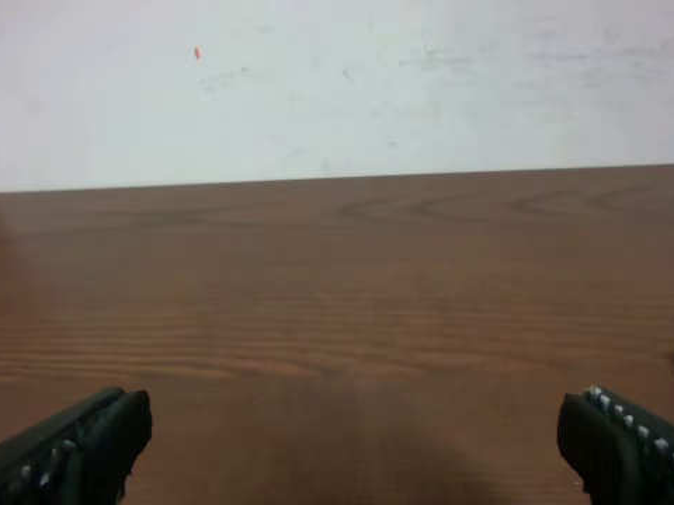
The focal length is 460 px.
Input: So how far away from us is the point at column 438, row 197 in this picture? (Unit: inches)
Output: 21.6 inches
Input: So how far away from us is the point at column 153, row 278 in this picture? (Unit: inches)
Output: 17.8 inches
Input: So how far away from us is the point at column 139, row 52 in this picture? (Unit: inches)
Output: 22.3 inches
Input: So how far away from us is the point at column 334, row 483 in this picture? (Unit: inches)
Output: 10.1 inches
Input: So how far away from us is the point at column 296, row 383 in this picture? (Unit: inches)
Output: 12.7 inches
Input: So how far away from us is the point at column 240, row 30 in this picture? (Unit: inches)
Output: 21.4 inches
